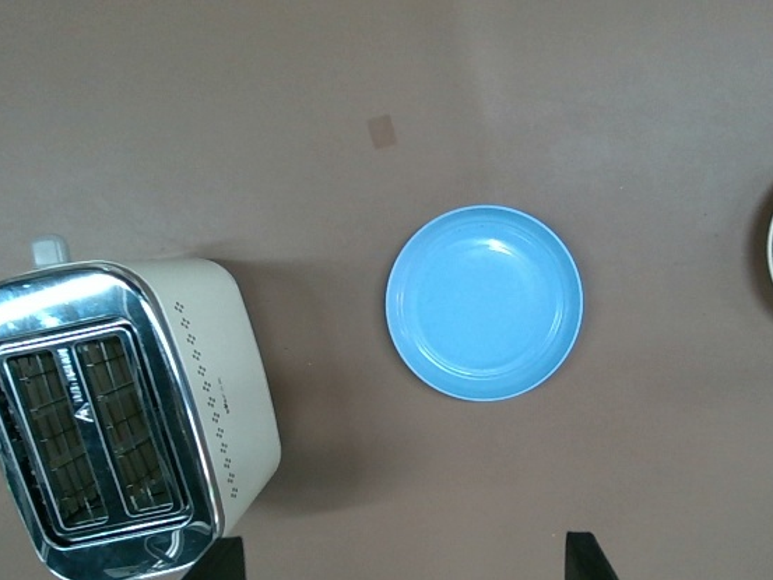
To approach the toaster, should a gripper at the image's centre head right or left in the picture? Left.
To get the toaster centred in the shot as soon as possible, should the camera turn left or right? Left.
